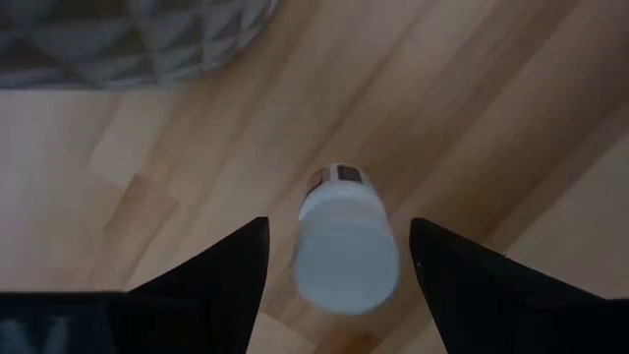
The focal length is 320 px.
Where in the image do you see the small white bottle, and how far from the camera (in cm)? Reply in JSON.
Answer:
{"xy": [345, 251], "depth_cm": 9.4}

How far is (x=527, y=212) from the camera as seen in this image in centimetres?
16.0

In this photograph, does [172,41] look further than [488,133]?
No

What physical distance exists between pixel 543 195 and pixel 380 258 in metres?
0.114

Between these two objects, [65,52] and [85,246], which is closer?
[65,52]

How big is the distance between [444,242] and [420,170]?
76 mm

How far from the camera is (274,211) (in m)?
0.165

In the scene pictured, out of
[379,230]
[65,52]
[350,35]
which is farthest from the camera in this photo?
[350,35]

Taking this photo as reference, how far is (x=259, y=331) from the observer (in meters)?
0.187

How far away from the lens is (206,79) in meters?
0.147

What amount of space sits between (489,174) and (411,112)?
0.165 feet

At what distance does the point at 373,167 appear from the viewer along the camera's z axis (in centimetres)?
15.6

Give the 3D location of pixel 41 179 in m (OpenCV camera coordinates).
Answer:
(-0.144, 0.000, 0.165)

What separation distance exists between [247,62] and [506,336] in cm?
13.7

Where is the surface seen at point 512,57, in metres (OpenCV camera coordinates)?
(0.087, -0.055, 0.140)

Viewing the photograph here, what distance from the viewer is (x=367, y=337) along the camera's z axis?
7.28 inches

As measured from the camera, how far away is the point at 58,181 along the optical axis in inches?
6.48

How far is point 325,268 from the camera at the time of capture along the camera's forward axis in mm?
96
